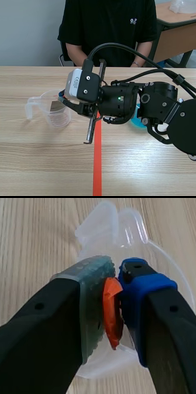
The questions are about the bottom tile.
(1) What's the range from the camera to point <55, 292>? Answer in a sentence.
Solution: It's roughly 10.1 cm from the lens.
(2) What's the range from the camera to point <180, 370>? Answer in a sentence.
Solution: It's roughly 7.0 cm from the lens.
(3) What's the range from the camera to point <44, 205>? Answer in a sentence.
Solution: It's roughly 32.7 cm from the lens.
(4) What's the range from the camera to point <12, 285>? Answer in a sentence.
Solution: It's roughly 27.5 cm from the lens.
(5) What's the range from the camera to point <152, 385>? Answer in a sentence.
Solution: It's roughly 29.5 cm from the lens.
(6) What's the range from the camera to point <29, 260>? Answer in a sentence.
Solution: It's roughly 29.3 cm from the lens.
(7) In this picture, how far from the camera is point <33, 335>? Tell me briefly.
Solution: Close to 8.3 cm.
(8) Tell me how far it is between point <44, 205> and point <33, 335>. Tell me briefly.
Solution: Close to 26.6 cm.
